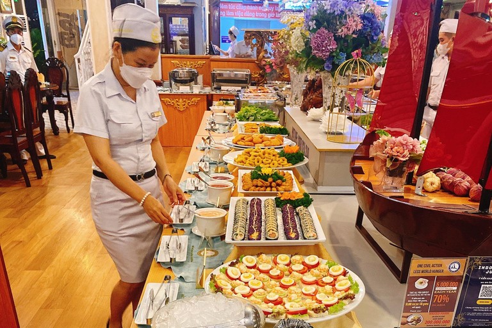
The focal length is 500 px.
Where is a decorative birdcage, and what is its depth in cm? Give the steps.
Pixel: (350, 102)
Opposite edges: (344, 143), (359, 52)
Apparent size = sqrt((359 - 344)^2 + (143 - 52)^2) = 92 px
Physical size: about 50.3 cm
Depth = focal length * physical size / apparent size = 500 * 50.3 / 92 = 273.4 cm
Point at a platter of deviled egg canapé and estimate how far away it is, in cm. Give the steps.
Pixel: (289, 286)
Opposite edges: (207, 277), (364, 295)
Apparent size = sqrt((364 - 207)^2 + (295 - 277)^2) = 158 px
Physical size: about 48.4 cm
Depth = focal length * physical size / apparent size = 500 * 48.4 / 158 = 153.2 cm
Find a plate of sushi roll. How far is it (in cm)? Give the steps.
Pixel: (274, 220)
Opposite edges: (228, 220), (319, 220)
Apparent size = 319 - 228 = 91 px
Physical size: about 33.7 cm
Depth = focal length * physical size / apparent size = 500 * 33.7 / 91 = 185.2 cm
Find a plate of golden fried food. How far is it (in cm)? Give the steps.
Pixel: (260, 159)
Opposite edges: (223, 156), (307, 162)
Apparent size = sqrt((307 - 223)^2 + (162 - 156)^2) = 84 px
Physical size: about 42.6 cm
Depth = focal length * physical size / apparent size = 500 * 42.6 / 84 = 253.6 cm
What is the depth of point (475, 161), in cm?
141.5
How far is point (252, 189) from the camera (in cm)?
220.7
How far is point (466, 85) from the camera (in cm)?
138.8
